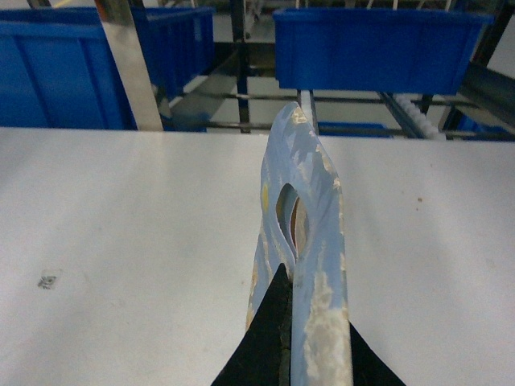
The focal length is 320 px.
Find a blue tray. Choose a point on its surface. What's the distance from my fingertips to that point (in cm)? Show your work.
Where the fingertips would meet: at (293, 273), depth ≈ 10.1 cm
Blue tray: at (330, 48), depth ≈ 76.2 cm
Ahead = object depth - fingertip depth = 76.2 - 10.1 = 66.1 cm
Right of the fingertips ≈ 14.7 cm
Down from the fingertips ≈ -38.5 cm
Distance = √(ahead² + right² + down²) = √(66.1² + 14.7² + (-38.5)²) = 77.9 cm
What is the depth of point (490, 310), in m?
0.261
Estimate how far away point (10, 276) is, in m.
0.293
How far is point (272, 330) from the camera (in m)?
0.070
